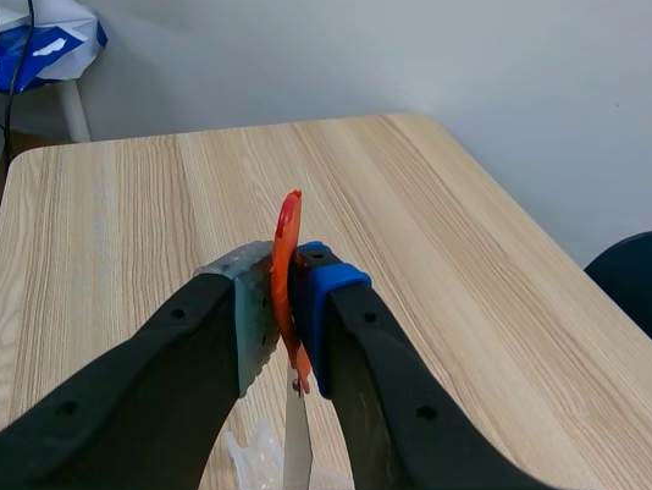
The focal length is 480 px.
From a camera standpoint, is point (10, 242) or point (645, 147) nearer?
point (10, 242)

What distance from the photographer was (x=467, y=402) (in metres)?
0.39

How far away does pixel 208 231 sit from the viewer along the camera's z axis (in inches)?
20.44

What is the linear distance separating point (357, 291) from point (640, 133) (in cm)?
74.3

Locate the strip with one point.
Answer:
(294, 460)

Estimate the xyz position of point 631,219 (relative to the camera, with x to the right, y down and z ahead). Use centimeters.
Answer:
(49.4, -4.1, 75.6)

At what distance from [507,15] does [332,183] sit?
0.33 m

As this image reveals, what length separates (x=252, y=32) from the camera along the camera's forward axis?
29.08 inches

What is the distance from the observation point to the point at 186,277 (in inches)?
18.44

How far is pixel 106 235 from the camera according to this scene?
0.50 m

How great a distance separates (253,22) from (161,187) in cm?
32.5

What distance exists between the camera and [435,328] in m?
0.45

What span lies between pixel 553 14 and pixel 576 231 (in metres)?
0.36

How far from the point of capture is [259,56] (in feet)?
2.50

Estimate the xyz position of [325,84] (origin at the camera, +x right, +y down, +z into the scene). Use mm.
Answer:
(-1, -254, 761)

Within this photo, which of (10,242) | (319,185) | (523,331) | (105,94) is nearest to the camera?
(523,331)

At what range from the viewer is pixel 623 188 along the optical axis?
729mm

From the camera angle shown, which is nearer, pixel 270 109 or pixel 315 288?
pixel 315 288
